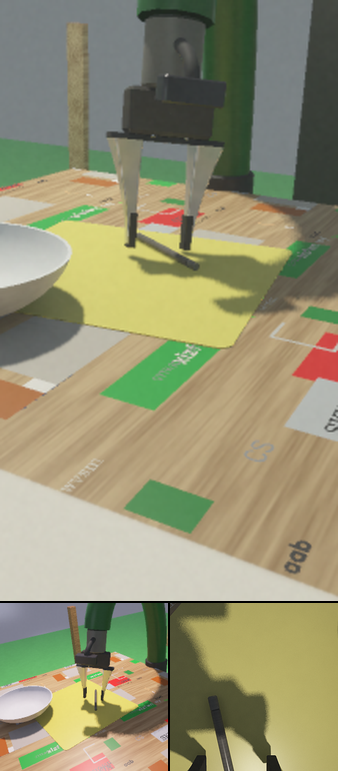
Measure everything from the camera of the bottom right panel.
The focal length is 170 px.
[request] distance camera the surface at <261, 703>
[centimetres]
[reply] Around 15.6 cm.
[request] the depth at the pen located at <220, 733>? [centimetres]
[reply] Around 14.0 cm.
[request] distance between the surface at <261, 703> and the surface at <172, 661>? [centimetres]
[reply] Around 9.0 cm.
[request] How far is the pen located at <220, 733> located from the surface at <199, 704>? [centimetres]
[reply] Around 3.2 cm.
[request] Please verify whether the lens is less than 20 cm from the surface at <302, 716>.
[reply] Yes.
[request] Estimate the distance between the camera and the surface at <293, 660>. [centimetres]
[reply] Around 16.3 cm.
